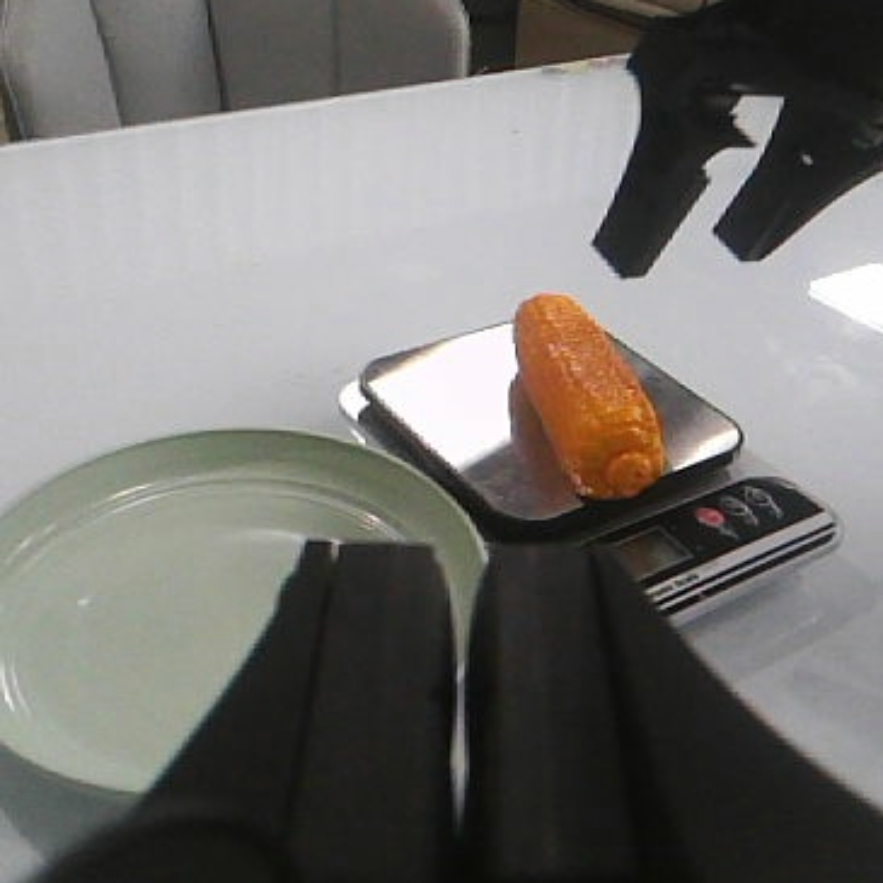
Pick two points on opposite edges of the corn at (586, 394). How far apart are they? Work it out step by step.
Real size ~ 4.4 cm
Edges: (540, 418), (633, 371)
Size in the image = sqrt((633 - 540)**2 + (418 - 371)**2) = 104 px
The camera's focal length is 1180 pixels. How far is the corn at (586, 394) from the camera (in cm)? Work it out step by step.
Distance from the camera = focal length * real size / size in the image = 1180 * 4.4 / 104 = 49.9 cm
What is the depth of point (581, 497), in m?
0.49
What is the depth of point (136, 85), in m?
1.21
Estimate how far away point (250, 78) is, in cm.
128.7
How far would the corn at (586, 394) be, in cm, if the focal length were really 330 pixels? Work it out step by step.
Distance from the camera = focal length * real size / size in the image = 330 * 4.4 / 104 = 14.0 cm
